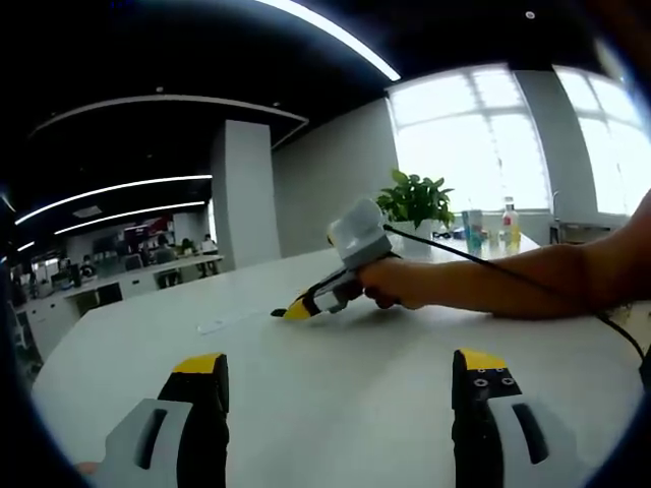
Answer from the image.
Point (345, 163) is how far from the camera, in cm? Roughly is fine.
approx. 271 cm
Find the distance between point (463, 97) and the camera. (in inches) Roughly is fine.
approx. 63 in
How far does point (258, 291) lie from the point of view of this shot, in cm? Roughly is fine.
approx. 51 cm
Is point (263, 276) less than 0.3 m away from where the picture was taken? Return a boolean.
false
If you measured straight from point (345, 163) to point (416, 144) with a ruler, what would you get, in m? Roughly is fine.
approx. 0.99 m
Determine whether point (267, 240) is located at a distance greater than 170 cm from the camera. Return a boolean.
true
